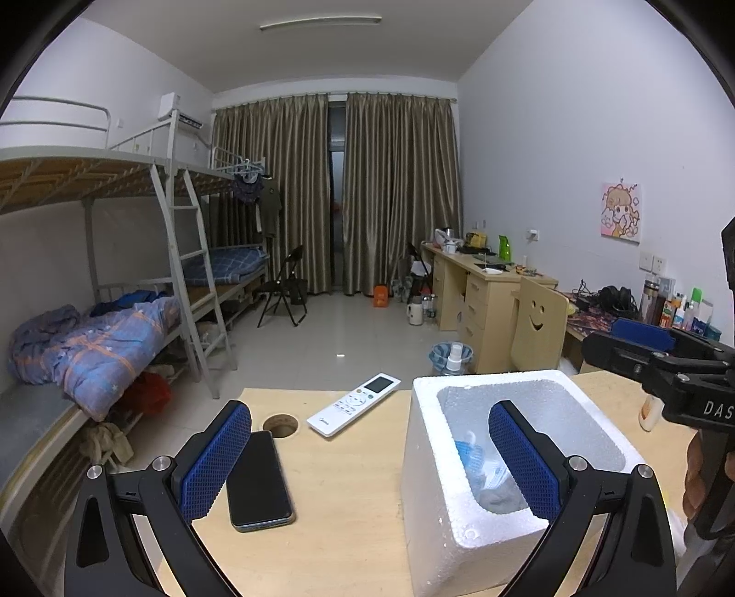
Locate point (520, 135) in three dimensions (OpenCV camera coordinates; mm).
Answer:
(1272, -1548, 1757)

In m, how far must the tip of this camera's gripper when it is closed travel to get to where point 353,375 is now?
1.83

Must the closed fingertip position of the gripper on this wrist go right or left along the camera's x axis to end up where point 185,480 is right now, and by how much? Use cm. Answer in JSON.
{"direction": "left", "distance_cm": 5.2}

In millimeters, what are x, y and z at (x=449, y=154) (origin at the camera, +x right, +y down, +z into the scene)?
(1031, -2135, 3123)

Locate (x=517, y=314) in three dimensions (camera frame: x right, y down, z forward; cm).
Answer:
(73.4, -2.6, 126.7)

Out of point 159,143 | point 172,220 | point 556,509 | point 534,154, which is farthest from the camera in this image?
point 159,143

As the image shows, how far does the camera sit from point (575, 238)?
54.13 inches

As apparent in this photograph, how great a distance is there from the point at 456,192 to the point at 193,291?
10.575 feet

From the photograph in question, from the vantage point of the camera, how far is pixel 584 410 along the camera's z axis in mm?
202

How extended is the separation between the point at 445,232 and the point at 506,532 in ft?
10.79

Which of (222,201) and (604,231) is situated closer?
(604,231)

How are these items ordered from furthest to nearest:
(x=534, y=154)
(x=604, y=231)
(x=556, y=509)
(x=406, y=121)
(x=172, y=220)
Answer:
(x=406, y=121) → (x=534, y=154) → (x=172, y=220) → (x=604, y=231) → (x=556, y=509)

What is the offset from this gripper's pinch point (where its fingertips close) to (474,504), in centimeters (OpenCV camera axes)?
(6.2, 7.4, 0.2)

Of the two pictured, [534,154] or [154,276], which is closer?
[534,154]

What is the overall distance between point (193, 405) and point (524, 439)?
1855mm

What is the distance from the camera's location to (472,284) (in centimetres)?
184.7

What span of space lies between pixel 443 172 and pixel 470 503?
377.2 centimetres

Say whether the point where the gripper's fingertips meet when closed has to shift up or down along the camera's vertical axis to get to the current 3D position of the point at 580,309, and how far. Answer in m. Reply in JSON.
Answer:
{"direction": "up", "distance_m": 0.079}

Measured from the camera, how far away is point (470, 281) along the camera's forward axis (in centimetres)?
188.3

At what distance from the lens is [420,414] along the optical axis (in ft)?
0.73

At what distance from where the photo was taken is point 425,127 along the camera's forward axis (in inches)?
118.06

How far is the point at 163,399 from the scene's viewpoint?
50.28 inches

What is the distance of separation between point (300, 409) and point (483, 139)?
10.497ft

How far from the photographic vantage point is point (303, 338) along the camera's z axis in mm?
2460

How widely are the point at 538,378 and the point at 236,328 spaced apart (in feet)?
9.18

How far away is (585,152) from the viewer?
3.622ft

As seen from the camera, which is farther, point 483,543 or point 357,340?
point 357,340
